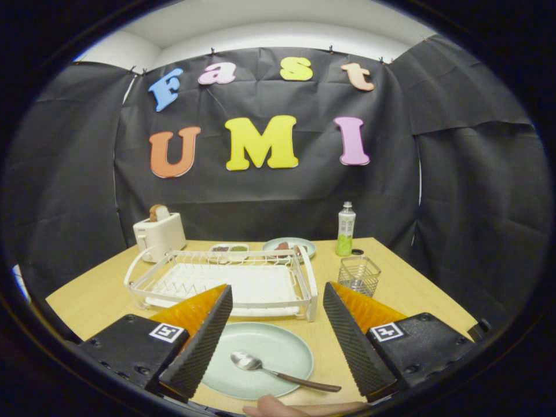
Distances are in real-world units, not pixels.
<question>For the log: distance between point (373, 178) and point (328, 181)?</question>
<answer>25.0 cm</answer>
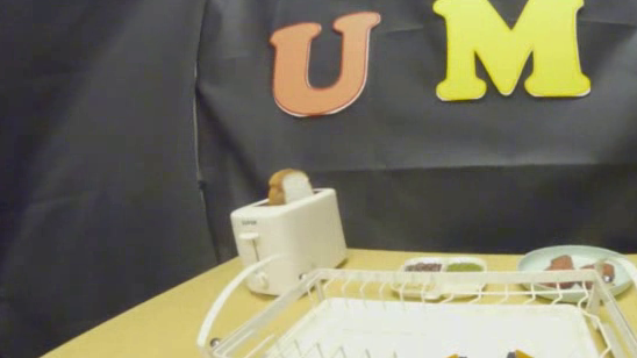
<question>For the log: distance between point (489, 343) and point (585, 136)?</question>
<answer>55.7 cm</answer>
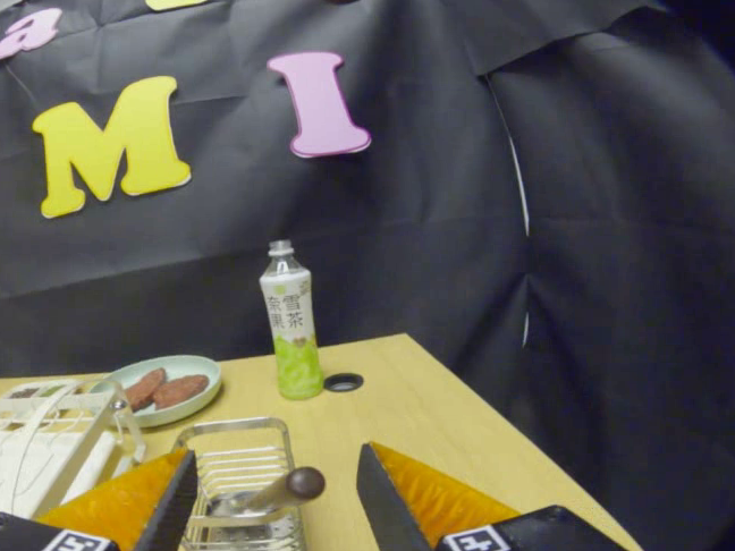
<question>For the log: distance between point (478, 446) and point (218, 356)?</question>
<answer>54.0 cm</answer>
